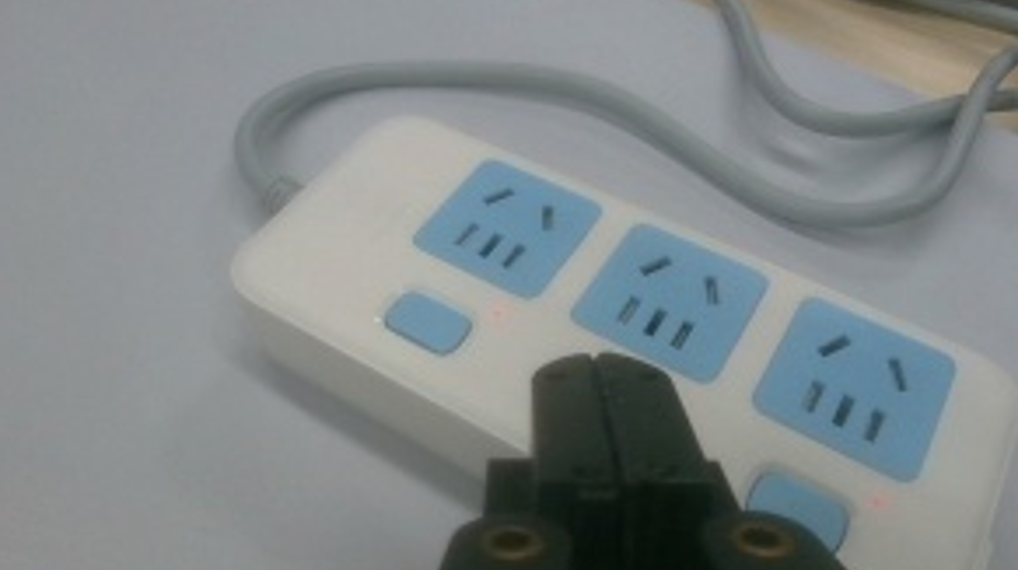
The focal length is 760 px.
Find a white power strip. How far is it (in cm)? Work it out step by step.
Pixel: (365, 319)
Edges: (273, 221), (992, 523)
Apparent size = sqrt((992 - 273)^2 + (523 - 221)^2) = 780 px
True size ≈ 16.5 cm
Depth = focal length * true size / apparent size = 760 * 16.5 / 780 = 16.1 cm
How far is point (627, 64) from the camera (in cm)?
25.9
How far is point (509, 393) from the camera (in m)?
0.156
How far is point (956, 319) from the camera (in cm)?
20.3
